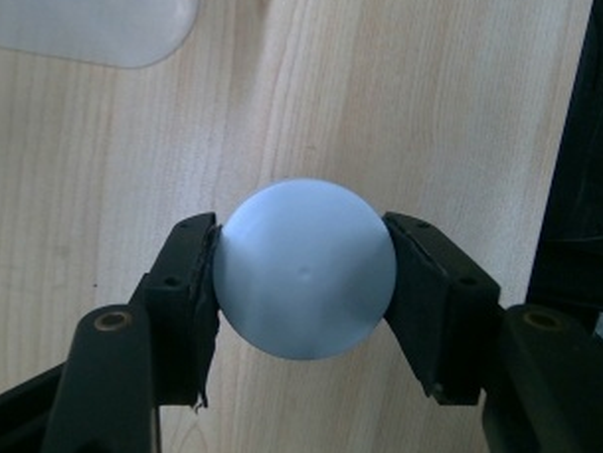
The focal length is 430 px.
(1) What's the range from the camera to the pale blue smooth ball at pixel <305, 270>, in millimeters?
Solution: 80 mm.
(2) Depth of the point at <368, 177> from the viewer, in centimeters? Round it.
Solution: 18 cm.
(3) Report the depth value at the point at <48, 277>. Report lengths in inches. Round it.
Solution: 7 in.
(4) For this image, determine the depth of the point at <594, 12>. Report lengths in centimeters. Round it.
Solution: 26 cm.
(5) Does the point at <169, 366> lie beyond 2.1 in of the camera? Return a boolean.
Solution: True
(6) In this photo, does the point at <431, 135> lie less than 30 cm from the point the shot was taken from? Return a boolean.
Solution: True
